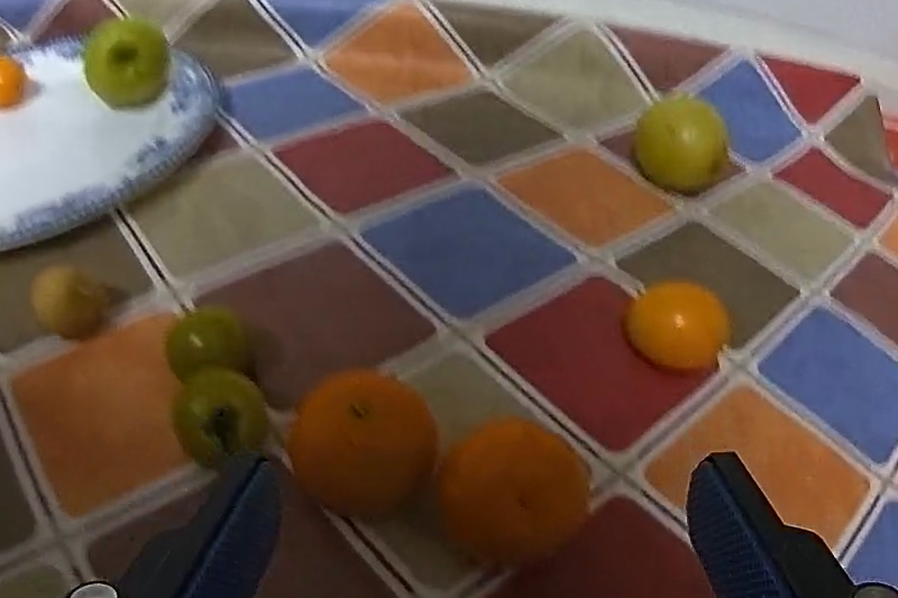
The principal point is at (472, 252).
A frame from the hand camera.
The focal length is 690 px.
Input: In mm, what is the displacement from the camera's optical center to the green apple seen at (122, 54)? Use the axes x forward, y left, z up.
Output: (313, 189, 113)
